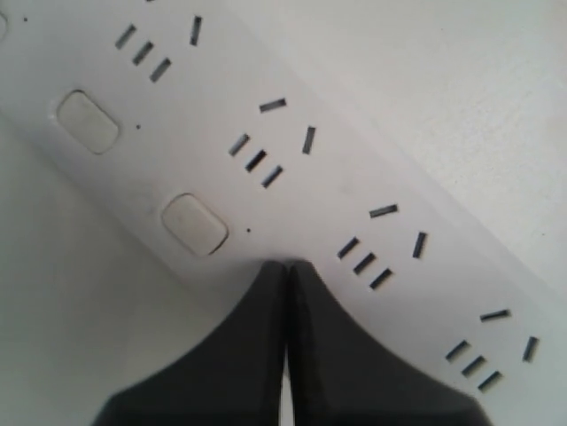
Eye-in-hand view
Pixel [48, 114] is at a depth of 12cm.
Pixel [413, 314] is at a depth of 12cm.
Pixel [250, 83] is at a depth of 12cm.
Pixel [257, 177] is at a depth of 12cm.
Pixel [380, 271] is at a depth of 12cm.
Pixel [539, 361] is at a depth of 12cm.
